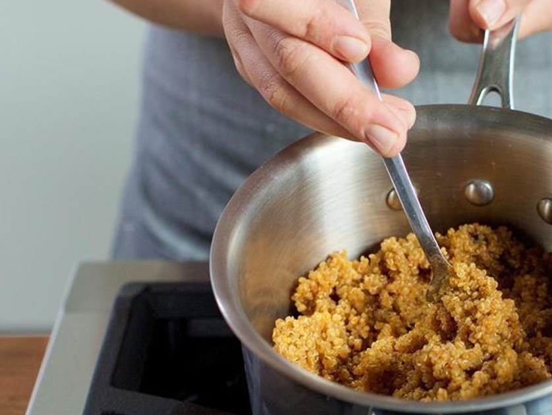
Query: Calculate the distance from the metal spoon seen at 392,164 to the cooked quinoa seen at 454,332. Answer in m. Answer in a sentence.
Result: From the metal spoon seen at 392,164 to the cooked quinoa seen at 454,332 it is 0.069 meters.
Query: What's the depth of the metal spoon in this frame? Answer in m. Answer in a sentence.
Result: Along the camera's viewing axis, the metal spoon is 0.613 meters out.
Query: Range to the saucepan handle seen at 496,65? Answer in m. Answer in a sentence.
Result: Seen from the camera, the saucepan handle seen at 496,65 lies at a depth of 0.680 meters.
